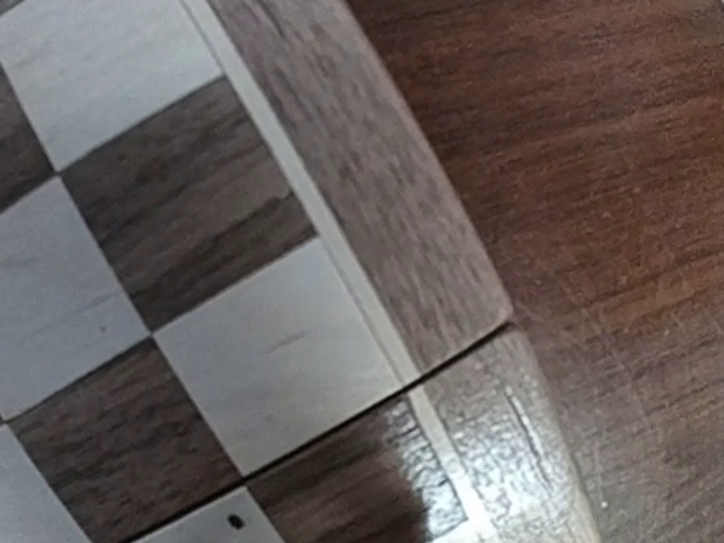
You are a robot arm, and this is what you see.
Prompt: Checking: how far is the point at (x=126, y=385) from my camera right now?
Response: 0.087 metres or so.

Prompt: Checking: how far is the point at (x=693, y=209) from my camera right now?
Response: 0.137 metres or so.

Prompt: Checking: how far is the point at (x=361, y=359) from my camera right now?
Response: 0.094 metres or so.

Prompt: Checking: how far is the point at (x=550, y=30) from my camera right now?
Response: 0.124 metres or so.

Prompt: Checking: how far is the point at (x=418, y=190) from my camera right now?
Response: 0.094 metres or so.

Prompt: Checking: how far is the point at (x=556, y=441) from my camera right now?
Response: 0.103 metres or so.

